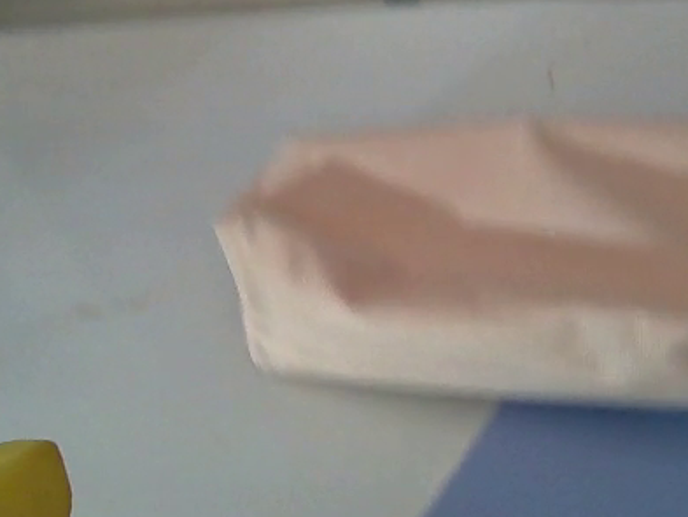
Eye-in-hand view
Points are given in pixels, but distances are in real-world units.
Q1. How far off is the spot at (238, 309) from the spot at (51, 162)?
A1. Approximately 0.164 metres.

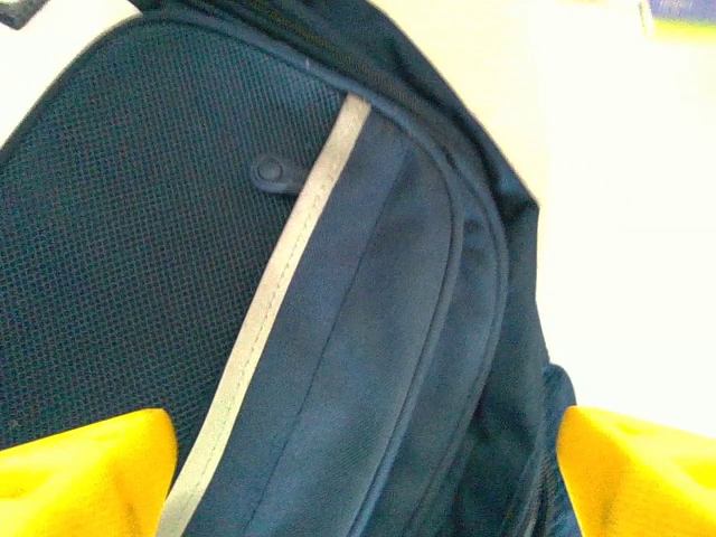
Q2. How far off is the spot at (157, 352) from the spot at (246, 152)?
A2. Approximately 0.076 metres.

